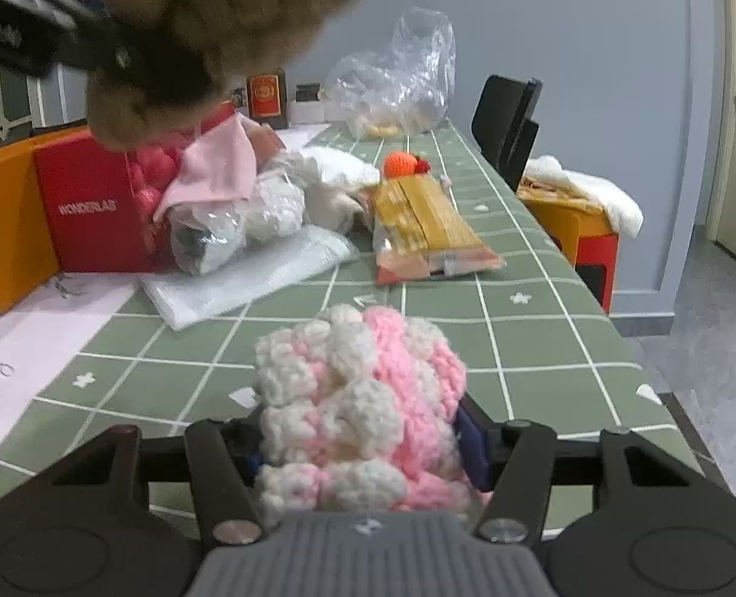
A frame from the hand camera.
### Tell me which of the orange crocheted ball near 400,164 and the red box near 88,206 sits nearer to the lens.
red box

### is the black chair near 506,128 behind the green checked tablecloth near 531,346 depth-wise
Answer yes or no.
yes

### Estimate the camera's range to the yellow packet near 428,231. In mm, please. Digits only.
309

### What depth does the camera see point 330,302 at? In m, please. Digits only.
0.295

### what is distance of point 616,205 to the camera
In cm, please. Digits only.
94.3

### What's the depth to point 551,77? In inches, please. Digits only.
43.1

